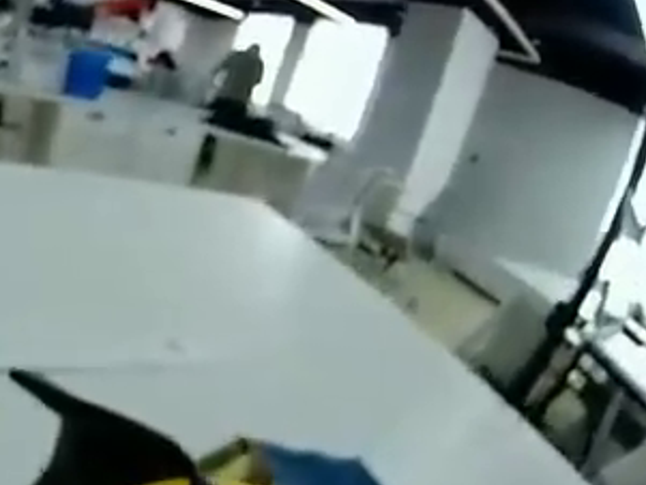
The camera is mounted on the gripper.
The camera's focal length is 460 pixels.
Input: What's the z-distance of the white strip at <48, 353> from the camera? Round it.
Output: 0.3 metres
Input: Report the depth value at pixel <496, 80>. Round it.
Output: 4.7 metres
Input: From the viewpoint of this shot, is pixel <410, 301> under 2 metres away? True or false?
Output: false
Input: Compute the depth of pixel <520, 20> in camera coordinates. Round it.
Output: 4.0 metres
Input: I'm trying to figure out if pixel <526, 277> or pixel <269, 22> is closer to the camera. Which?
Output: pixel <526, 277>
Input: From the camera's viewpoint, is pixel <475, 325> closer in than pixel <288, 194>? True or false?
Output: false
